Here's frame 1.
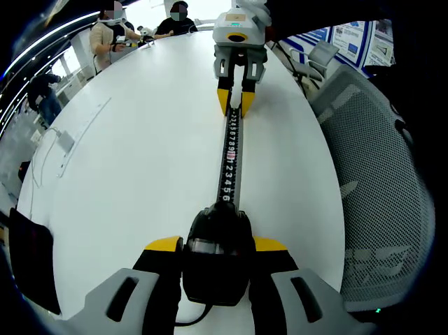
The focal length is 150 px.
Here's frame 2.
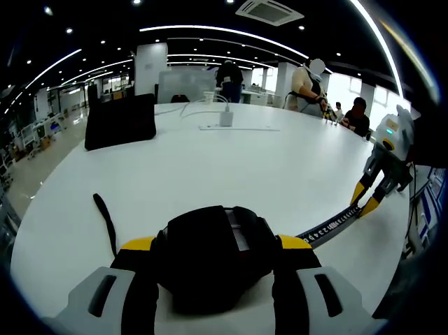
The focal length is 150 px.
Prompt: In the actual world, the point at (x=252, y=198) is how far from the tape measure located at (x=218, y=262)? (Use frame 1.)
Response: 12.2 cm

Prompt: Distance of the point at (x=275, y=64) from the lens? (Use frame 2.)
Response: 491.2 cm

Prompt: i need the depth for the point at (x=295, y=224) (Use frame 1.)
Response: 16.7 cm

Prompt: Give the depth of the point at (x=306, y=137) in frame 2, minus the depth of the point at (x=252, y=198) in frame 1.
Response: 33.5 cm

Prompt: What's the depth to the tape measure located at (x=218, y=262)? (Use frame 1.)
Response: 7.4 cm

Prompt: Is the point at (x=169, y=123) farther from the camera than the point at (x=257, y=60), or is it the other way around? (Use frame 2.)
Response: The point at (x=257, y=60)

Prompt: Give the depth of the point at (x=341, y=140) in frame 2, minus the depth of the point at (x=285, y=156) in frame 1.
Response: 40.6 cm

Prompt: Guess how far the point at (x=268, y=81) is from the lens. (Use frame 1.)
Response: 33.8 cm

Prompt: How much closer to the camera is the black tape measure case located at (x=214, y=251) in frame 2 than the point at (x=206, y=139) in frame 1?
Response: 16.6 cm

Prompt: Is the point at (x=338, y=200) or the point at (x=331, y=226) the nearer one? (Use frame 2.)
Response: The point at (x=331, y=226)

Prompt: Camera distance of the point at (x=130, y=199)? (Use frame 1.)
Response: 18.8 cm

